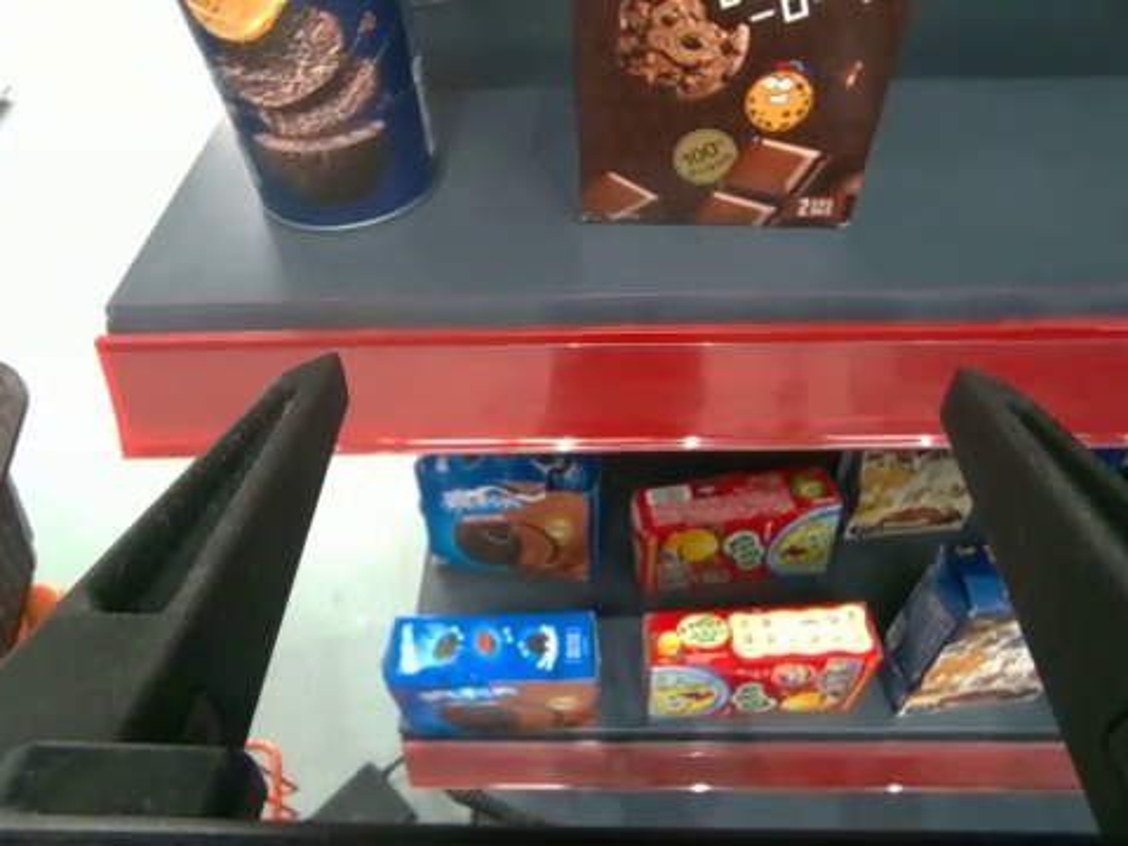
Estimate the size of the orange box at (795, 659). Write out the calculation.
Real size ~ 14.2 cm
Endpoints: (647, 667), (879, 655)
Size in the image = sqrt((879 - 647)**2 + (667 - 655)**2) = 232 px
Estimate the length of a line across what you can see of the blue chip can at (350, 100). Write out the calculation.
Real size ~ 5.7 cm
Endpoints: (233, 119), (421, 89)
Size in the image = sqrt((421 - 233)**2 + (119 - 89)**2) = 190 px
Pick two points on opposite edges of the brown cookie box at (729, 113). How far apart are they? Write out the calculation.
Real size ~ 8.3 cm
Endpoints: (579, 113), (877, 113)
Size in the image = 877 - 579 = 298 px
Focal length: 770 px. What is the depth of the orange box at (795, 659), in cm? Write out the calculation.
Distance from the camera = focal length * real size / size in the image = 770 * 14.2 / 232 = 47.1 cm
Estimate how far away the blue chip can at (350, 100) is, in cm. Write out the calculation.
Distance from the camera = focal length * real size / size in the image = 770 * 5.7 / 190 = 23.1 cm
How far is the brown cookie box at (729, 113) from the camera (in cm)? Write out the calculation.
Distance from the camera = focal length * real size / size in the image = 770 * 8.3 / 298 = 21.4 cm
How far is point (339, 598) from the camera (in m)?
1.16
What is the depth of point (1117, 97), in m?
0.29
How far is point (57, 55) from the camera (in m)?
2.00
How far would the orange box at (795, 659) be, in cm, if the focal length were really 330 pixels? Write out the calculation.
Distance from the camera = focal length * real size / size in the image = 330 * 14.2 / 232 = 20.2 cm
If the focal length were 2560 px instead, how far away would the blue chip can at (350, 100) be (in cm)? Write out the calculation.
Distance from the camera = focal length * real size / size in the image = 2560 * 5.7 / 190 = 76.8 cm
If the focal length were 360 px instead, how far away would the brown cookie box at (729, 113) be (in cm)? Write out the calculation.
Distance from the camera = focal length * real size / size in the image = 360 * 8.3 / 298 = 10.0 cm
